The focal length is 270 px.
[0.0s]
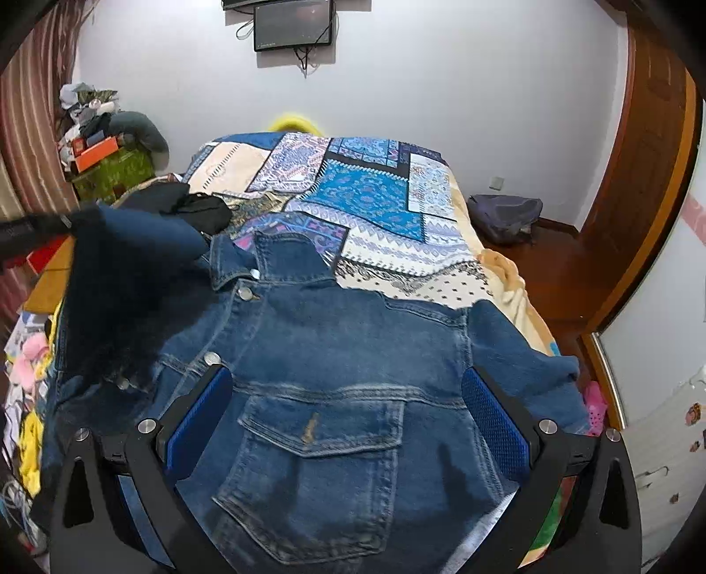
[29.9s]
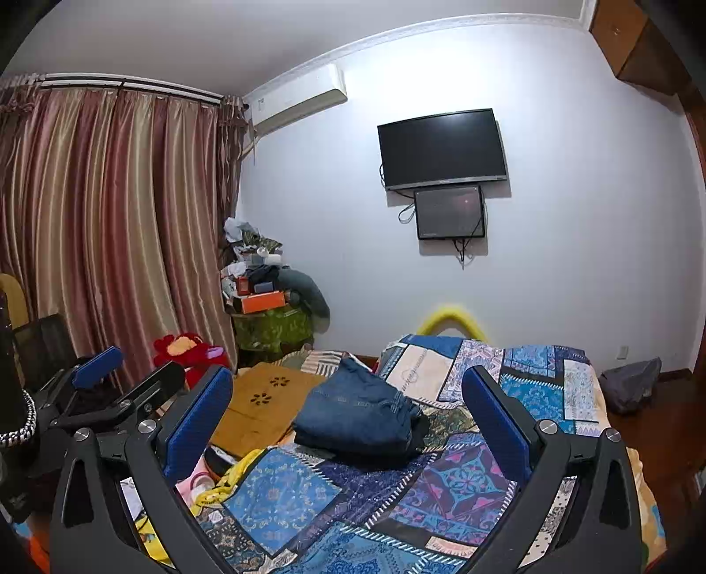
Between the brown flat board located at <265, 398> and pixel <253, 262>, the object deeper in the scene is pixel <253, 262>.
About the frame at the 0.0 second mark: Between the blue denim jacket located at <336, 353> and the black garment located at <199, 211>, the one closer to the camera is the blue denim jacket.
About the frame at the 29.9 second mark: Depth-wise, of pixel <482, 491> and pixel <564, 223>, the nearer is pixel <482, 491>.
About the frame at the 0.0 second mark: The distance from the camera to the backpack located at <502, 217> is 124.7 centimetres.
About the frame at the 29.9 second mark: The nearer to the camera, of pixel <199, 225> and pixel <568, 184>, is pixel <568, 184>.
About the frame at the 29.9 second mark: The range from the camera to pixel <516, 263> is 131.2 centimetres.
